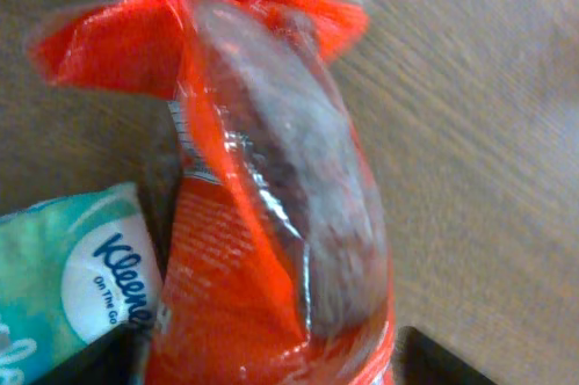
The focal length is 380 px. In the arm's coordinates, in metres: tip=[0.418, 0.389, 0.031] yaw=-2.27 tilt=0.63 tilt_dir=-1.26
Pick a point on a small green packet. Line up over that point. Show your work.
Small green packet: at (21, 284)
Spot straight below the gripper: (263, 345)
Error right in the image ≈ -0.055 m
Error up in the image ≈ 0.016 m
Image right, in the arm's axes = (cos(yaw), sin(yaw)) = (cos(-2.27), sin(-2.27)) = (-0.644, -0.765)
Image up, in the arm's axes = (-sin(yaw), cos(yaw)) = (0.765, -0.644)
Move = error right * image right + error up * image up = -0.055 * (-0.644, -0.765) + 0.016 * (0.765, -0.644) = (0.048, 0.032) m
Goal = tip + move = (0.418, 0.389) + (0.048, 0.032) = (0.466, 0.421) m
Length of the move = sqrt(0.048^2 + 0.032^2) = 0.058 m
Already lined up (within 0.02 m)? 0.058 >= 0.02, so no
